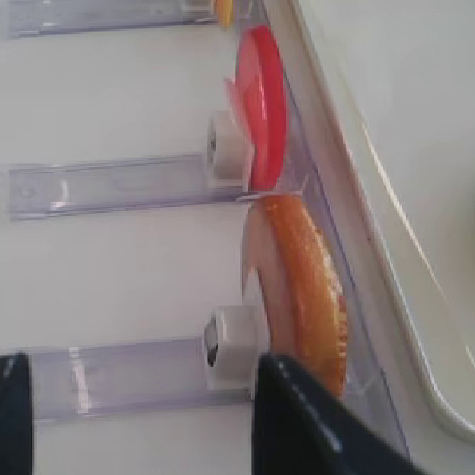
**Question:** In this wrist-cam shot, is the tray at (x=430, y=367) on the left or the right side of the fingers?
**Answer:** right

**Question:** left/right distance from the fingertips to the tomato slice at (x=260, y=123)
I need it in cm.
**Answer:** right: 6.0

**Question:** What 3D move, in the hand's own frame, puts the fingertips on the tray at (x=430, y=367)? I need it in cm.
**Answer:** right: 12.8, down: 10.5, forward: 16.6

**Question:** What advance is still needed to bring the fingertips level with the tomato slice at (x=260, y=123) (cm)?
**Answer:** 23.5

